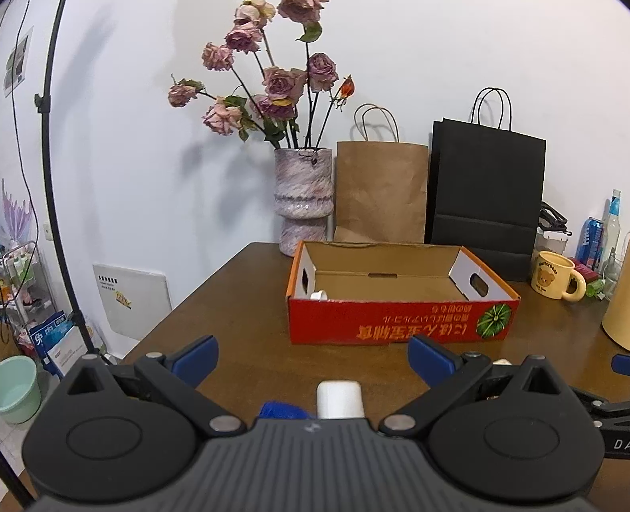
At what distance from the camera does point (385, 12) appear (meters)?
~0.52 m
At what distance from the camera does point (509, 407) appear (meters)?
~0.06 m
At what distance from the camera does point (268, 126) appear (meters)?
~0.57 m
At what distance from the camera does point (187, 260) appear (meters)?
~0.88 m
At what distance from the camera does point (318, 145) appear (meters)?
~0.68 m
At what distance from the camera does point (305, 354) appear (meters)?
~0.36 m
